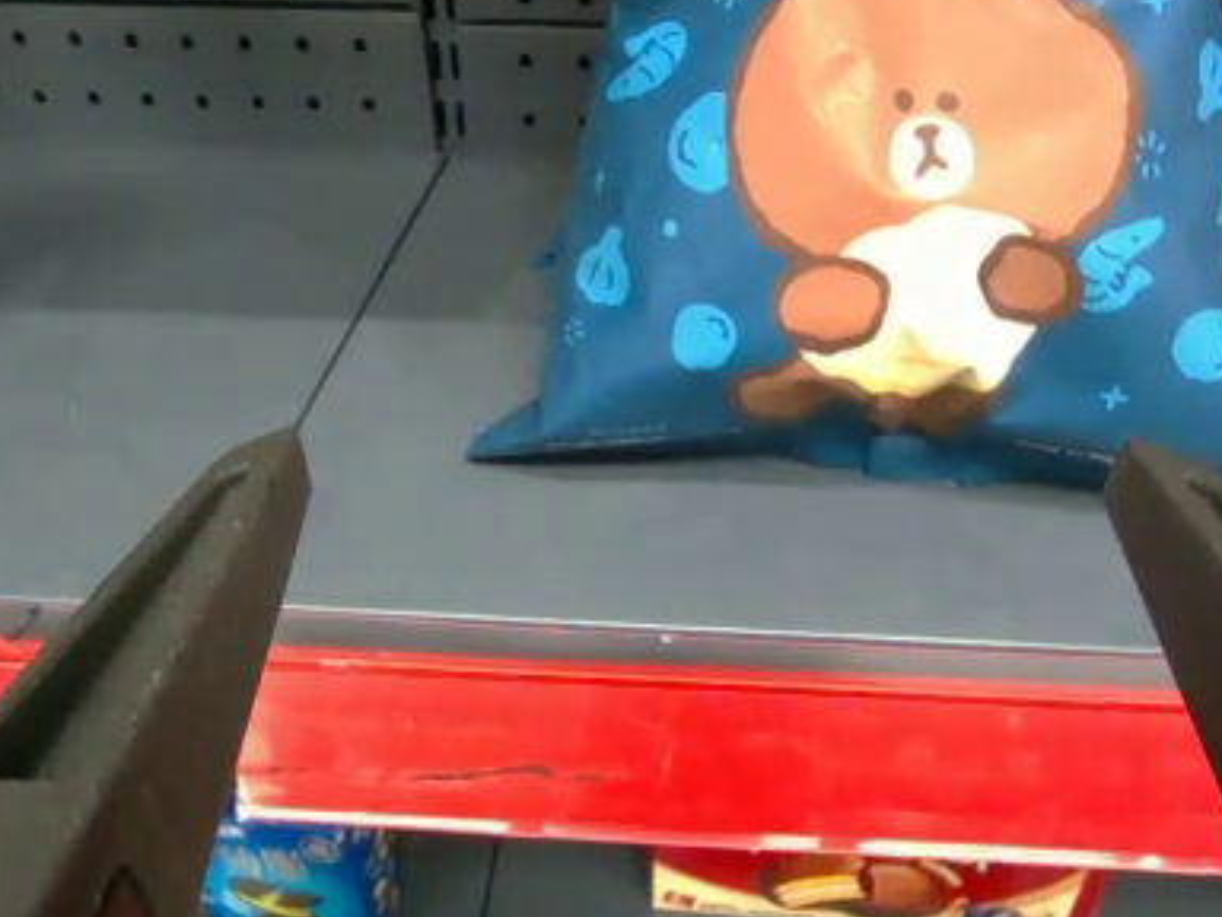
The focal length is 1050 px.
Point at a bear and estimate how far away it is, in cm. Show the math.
Position in the image: (934, 90)
Edges: (732, 168), (1116, 198)
Apparent size = √((1116 - 732)² + (198 - 168)²) = 385 px
True size ≈ 8.3 cm
Distance = focal length × true size / apparent size = 1050 × 8.3 / 385 = 22.6 cm
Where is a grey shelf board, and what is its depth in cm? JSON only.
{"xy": [704, 546], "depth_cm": 25.1}
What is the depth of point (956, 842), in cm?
23.4
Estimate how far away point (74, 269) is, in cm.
37.0
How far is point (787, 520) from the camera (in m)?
0.259
